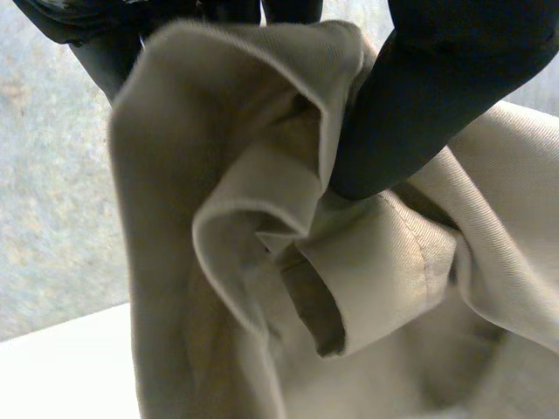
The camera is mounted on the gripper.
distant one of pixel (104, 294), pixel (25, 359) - Pixel (104, 294).
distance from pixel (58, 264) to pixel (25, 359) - 15.8cm.
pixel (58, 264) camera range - 61.2cm.
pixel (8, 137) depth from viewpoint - 54.7cm.
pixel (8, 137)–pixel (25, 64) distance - 12.0cm.
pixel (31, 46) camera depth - 54.1cm.
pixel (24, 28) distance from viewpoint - 53.4cm.
